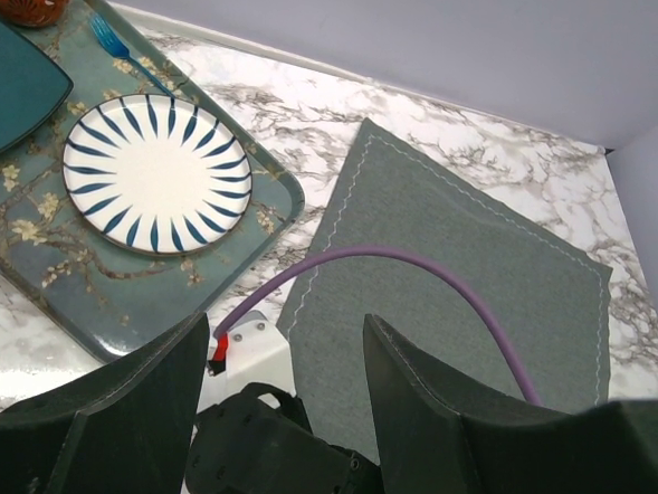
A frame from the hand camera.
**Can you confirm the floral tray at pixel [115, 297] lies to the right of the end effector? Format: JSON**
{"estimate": false}

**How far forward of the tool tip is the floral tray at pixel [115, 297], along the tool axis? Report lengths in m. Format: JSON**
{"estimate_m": 0.179}

